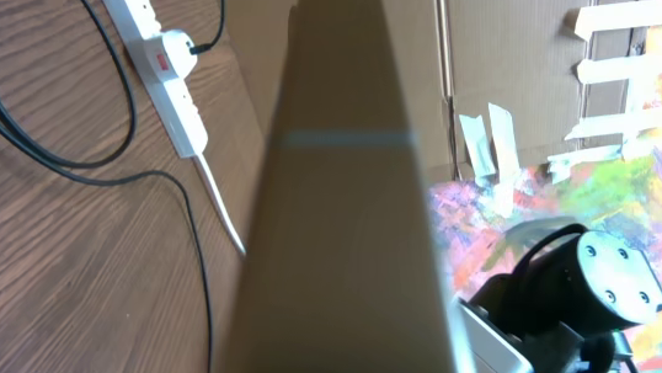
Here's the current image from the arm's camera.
1. Pixel 28,363 and pixel 546,200: which of them is farther from the lens?
Pixel 546,200.
2. How much distance lies between pixel 546,200 and pixel 28,363, point to point?
1122 millimeters.
3. For pixel 213,110 and pixel 46,169, whose distance to the camera is larger?
Pixel 213,110.
4. Is pixel 227,234 in front of pixel 84,200, as seen from the camera? Answer yes or no.
No.
5. Estimate depth: pixel 91,160.
369 millimeters.
